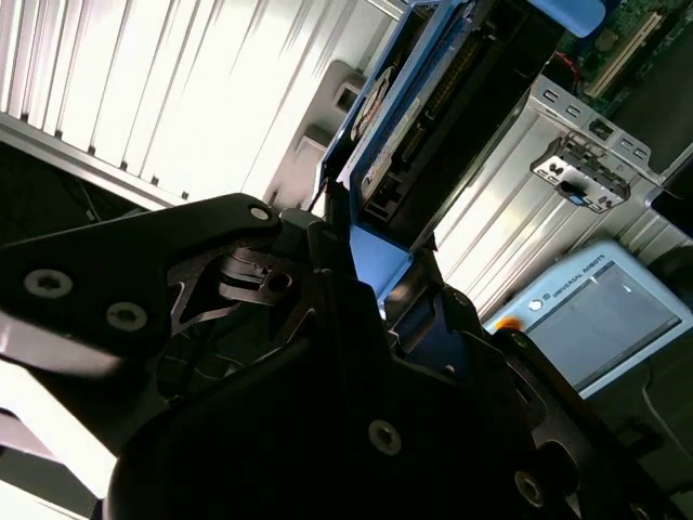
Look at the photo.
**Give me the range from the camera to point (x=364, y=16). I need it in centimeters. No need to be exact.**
About 44 centimeters.

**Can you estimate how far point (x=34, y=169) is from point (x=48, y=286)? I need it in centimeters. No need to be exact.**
Somewhere around 168 centimeters.

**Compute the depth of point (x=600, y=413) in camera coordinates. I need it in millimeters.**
Depth: 1893 millimeters.

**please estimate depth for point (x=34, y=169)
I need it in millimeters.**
1399 millimeters, roughly.

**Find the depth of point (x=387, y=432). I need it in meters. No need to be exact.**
0.07 meters.

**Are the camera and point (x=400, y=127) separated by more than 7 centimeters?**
yep

